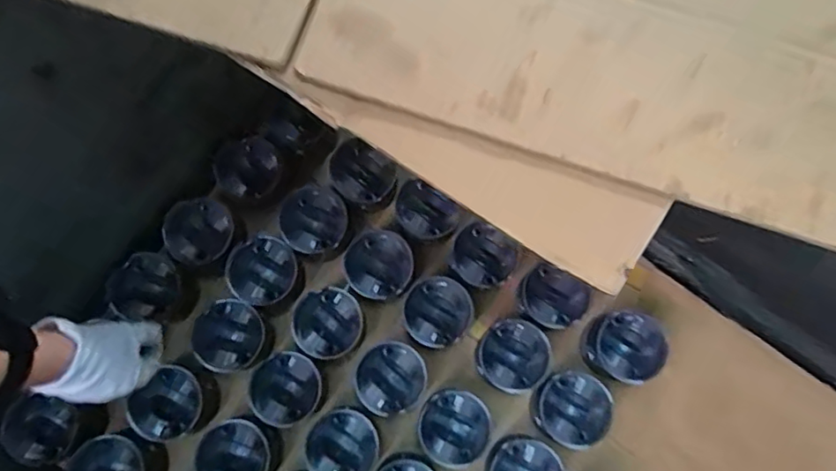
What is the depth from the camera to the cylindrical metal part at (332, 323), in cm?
76.1
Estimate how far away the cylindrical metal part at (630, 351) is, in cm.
77.0
